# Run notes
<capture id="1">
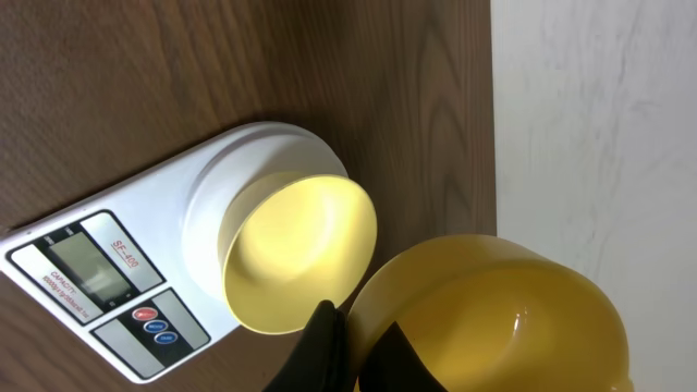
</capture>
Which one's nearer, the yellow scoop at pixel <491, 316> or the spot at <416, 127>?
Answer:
the yellow scoop at pixel <491, 316>
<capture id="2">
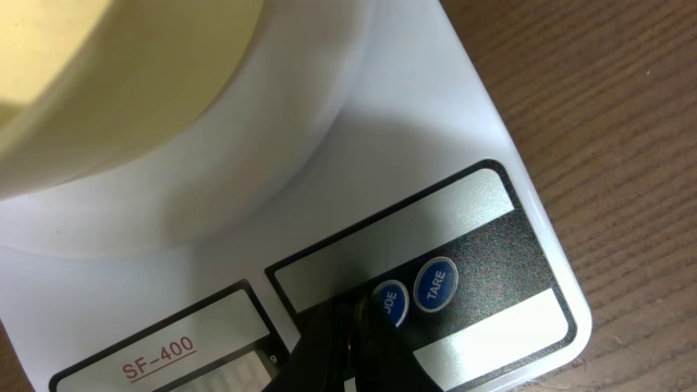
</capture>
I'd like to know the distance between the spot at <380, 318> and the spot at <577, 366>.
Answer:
7.3 cm
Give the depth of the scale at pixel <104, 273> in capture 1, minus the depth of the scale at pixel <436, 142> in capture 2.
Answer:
13.5 cm
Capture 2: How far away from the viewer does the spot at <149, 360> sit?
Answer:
9.7 cm
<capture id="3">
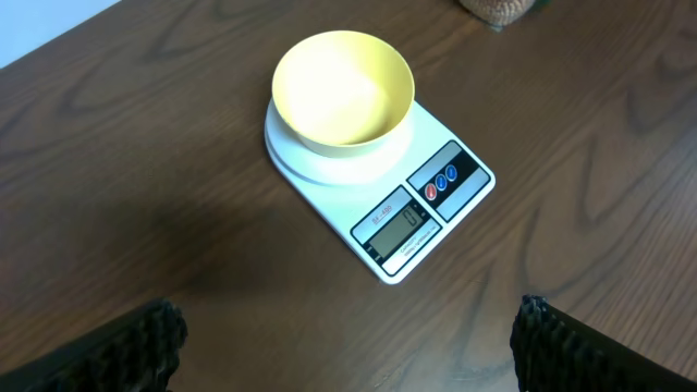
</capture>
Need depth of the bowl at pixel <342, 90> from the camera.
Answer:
33.6 cm
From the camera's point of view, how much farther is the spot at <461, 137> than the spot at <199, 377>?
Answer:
9.2 cm
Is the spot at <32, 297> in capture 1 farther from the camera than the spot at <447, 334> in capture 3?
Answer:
no
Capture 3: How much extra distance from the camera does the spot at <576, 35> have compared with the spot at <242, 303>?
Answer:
13.0 cm
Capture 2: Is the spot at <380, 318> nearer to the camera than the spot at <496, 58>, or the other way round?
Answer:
the spot at <380, 318>
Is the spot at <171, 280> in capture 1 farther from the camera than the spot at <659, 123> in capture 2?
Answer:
yes
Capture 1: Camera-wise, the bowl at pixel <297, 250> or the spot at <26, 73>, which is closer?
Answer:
the spot at <26, 73>
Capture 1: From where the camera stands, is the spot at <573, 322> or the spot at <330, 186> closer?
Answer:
the spot at <573, 322>
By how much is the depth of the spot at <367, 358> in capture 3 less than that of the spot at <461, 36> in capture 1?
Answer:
8.4 cm
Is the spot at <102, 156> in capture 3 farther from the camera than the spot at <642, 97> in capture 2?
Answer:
yes
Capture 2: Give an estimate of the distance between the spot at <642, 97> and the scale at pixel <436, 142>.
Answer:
7.0 cm
